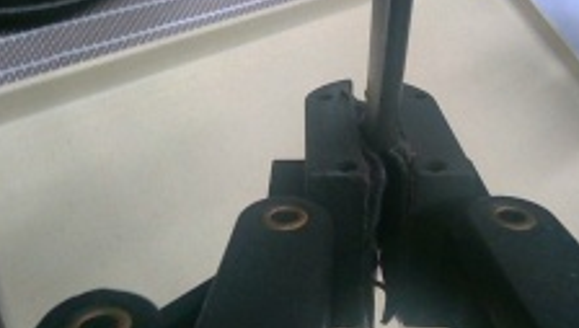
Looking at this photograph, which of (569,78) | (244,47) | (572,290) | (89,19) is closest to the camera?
(572,290)

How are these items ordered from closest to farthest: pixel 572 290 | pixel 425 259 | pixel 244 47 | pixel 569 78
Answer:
pixel 572 290 < pixel 425 259 < pixel 244 47 < pixel 569 78

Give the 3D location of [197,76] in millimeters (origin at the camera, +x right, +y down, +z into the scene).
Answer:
(-36, -35, 224)

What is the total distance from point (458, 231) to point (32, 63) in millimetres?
174

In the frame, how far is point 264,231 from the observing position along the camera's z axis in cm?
7.2

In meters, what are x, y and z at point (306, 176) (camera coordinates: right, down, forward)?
(0.003, 0.002, 0.083)

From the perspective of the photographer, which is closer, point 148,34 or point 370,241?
point 370,241

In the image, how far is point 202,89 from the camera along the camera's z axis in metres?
0.22

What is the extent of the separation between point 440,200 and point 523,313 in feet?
0.08

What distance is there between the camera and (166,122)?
20.9 centimetres

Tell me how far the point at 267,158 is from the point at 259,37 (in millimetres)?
58

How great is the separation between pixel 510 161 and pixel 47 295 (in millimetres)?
221

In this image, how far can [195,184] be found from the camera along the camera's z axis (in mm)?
204

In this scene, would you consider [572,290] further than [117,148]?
No

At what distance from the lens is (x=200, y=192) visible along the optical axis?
0.20m

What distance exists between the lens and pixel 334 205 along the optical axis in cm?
8.2

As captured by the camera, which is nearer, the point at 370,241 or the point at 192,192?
the point at 370,241

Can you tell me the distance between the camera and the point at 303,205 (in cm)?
7.6

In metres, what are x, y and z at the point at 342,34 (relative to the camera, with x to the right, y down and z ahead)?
(0.026, -0.064, 0.271)

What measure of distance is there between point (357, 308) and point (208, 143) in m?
0.14

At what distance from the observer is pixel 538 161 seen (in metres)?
0.30

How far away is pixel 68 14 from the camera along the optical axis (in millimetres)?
213

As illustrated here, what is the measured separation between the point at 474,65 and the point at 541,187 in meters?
0.07
